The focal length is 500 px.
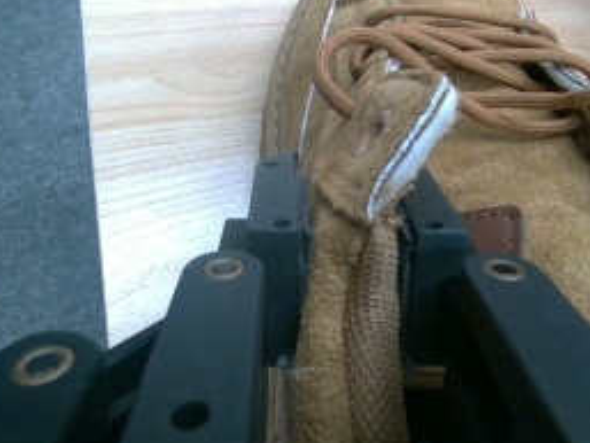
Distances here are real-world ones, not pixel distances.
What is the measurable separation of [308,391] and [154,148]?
0.176m

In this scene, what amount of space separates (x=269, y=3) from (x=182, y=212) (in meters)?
0.120

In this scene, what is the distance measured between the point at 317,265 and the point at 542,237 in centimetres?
4.5

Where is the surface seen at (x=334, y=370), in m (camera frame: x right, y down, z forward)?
(0.006, 0.021, 0.072)

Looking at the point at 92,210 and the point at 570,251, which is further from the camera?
the point at 92,210

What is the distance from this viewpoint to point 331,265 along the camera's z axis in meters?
0.080

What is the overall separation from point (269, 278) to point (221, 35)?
7.62 inches

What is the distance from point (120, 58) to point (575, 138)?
7.76 inches

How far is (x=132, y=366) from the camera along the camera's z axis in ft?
0.232

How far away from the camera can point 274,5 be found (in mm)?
253

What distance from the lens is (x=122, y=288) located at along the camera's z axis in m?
0.204

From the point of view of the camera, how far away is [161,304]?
20.4cm

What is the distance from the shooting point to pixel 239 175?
0.735 ft

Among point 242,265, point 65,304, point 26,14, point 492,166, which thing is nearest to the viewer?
point 242,265

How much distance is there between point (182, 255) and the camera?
0.692 feet

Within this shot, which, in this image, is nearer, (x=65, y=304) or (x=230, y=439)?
(x=230, y=439)

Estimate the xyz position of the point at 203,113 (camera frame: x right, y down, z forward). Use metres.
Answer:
(-0.043, -0.050, 0.231)

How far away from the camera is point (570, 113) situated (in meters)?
0.130

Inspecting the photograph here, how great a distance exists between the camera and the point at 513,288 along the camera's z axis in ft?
0.230

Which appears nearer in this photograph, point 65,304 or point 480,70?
point 480,70

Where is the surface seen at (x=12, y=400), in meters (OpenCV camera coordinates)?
(-0.031, 0.019, 0.055)

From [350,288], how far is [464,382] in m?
0.022

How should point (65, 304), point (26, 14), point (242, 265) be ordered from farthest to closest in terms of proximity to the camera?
point (26, 14)
point (65, 304)
point (242, 265)
